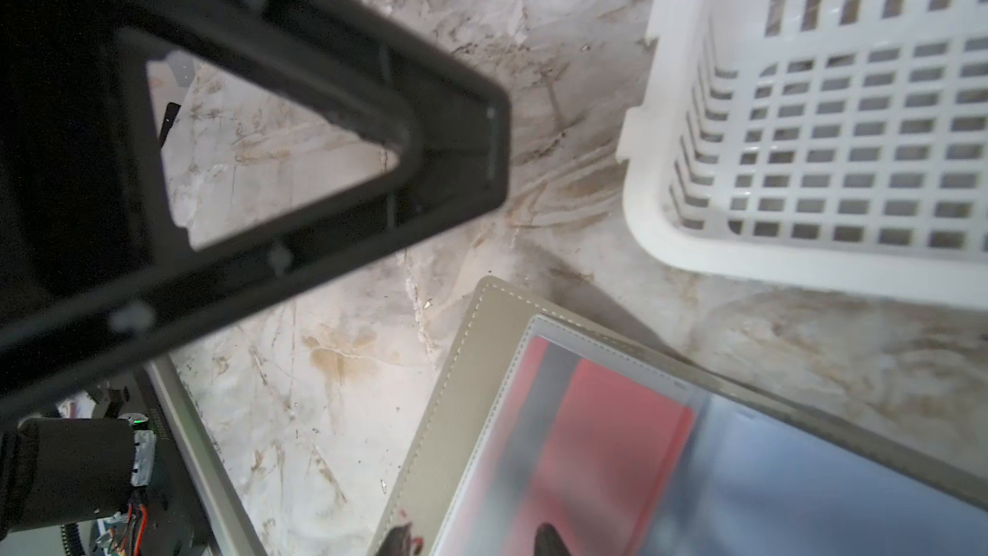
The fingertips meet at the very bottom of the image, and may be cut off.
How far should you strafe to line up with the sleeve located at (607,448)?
4 cm to the right.
